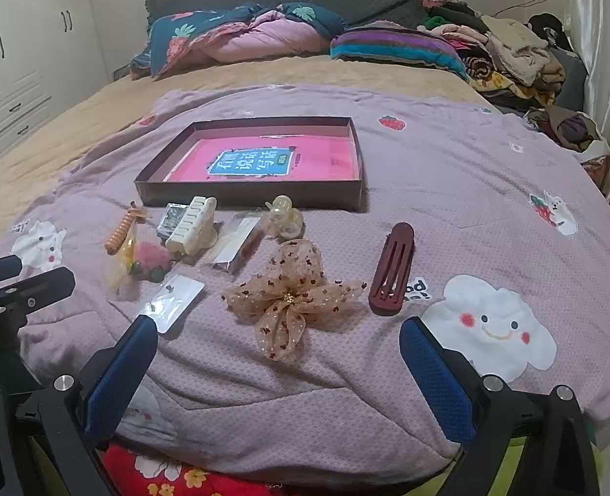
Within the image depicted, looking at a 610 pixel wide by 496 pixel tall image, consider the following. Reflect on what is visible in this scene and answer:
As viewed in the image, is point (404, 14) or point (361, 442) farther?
point (404, 14)

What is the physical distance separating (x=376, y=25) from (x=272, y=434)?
1.612m

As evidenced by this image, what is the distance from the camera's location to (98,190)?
41.9 cm

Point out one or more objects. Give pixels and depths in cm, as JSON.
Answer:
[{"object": "shallow brown box", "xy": [250, 199], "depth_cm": 35.6}, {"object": "earring card", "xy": [174, 299], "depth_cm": 25.3}, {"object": "dark red clip", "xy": [393, 275], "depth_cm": 28.0}, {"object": "beige dotted bow", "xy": [289, 297], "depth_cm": 24.8}]

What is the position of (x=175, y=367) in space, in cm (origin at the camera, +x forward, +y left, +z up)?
(22.7, 11.0, -10.5)

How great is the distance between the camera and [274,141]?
0.504 metres

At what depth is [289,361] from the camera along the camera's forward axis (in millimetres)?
221

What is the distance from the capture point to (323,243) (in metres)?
0.315

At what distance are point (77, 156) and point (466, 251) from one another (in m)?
0.839

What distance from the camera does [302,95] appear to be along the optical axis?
68.0 centimetres

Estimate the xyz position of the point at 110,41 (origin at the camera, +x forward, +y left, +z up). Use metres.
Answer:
(1.856, 1.789, 1.954)

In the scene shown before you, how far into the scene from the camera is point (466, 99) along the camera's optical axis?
753 millimetres

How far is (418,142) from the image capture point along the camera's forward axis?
485mm

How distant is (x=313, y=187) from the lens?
339 millimetres

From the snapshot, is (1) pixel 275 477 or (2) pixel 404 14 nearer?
(1) pixel 275 477

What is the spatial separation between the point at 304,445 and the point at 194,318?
14.5 cm

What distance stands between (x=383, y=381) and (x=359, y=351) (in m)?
0.032
